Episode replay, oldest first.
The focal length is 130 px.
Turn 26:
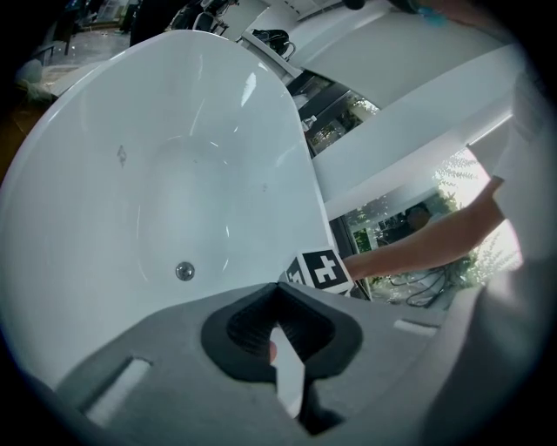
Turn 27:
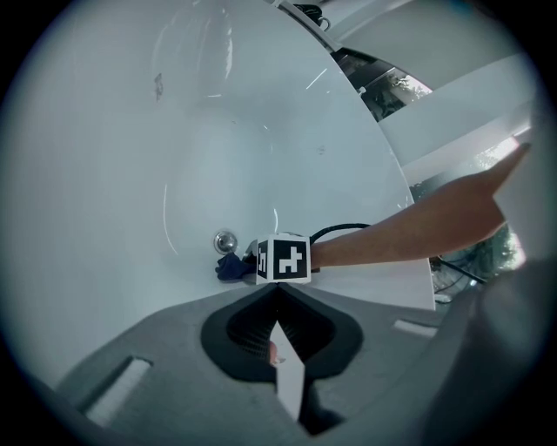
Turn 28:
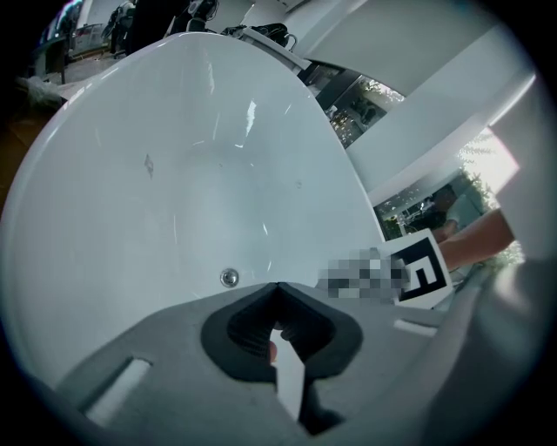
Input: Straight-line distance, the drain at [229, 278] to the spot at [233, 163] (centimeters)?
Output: 57.7 cm
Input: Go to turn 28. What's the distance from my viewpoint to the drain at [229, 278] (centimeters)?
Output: 44.2 cm
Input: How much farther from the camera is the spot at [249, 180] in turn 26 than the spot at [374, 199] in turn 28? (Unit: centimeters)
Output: 17.9 cm
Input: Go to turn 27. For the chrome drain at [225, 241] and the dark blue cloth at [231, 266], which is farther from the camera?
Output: the chrome drain
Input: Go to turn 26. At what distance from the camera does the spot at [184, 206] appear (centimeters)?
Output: 49.7 cm
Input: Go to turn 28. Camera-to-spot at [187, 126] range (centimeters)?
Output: 47.2 cm
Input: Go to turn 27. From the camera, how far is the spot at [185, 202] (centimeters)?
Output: 33.2 cm
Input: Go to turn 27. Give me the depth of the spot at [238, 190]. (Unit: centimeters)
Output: 43.9 cm
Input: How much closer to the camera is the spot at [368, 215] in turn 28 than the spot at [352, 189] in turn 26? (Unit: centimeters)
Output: 5.6 cm
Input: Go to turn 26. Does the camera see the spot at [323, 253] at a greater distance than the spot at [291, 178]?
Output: no
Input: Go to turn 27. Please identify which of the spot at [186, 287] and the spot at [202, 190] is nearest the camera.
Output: the spot at [186, 287]
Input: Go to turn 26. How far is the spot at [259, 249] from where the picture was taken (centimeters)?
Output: 48.1 cm
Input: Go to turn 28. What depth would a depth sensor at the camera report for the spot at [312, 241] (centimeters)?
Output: 45.3 cm
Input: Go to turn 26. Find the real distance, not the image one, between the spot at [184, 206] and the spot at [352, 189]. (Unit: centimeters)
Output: 65.4 cm
